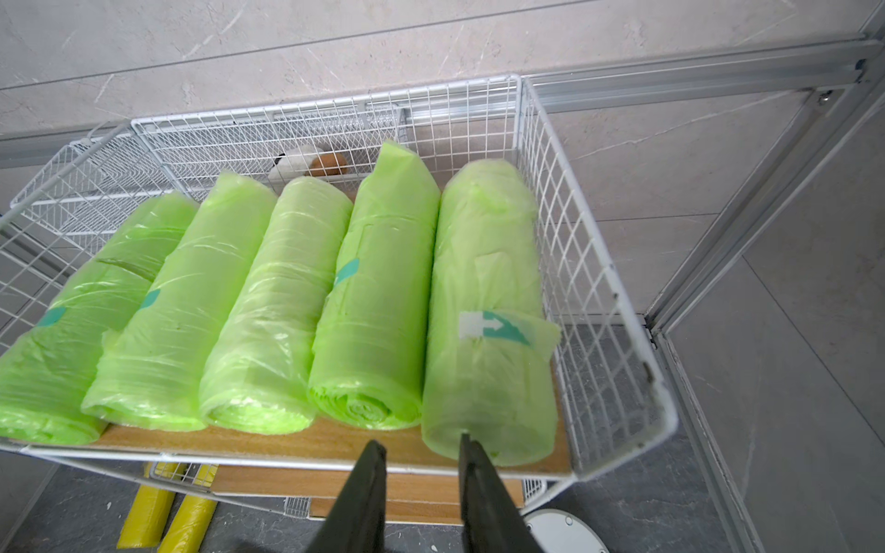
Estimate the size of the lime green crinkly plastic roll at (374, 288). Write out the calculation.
Physical size ~ 14.7 cm
Endpoints: (362, 427), (387, 142)
Size in pixels = sqrt((387 - 362)**2 + (427 - 142)**2) = 286 px
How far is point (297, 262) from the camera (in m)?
0.153
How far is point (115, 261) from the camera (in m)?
0.170
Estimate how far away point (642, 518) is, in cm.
43.1
